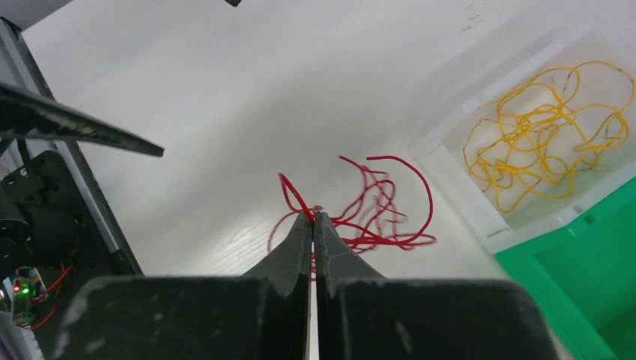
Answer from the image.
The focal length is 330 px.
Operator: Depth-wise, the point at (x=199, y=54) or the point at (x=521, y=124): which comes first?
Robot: the point at (x=521, y=124)
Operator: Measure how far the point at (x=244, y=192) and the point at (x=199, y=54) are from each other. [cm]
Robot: 18.0 centimeters
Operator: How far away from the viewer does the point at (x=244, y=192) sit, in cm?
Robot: 34.8 centimeters
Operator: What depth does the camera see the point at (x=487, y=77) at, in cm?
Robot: 34.8 centimeters
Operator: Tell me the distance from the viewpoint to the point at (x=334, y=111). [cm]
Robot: 35.6 centimeters
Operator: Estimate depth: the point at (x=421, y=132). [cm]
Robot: 34.3 centimeters
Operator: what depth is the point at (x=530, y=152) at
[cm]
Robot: 32.2 centimeters
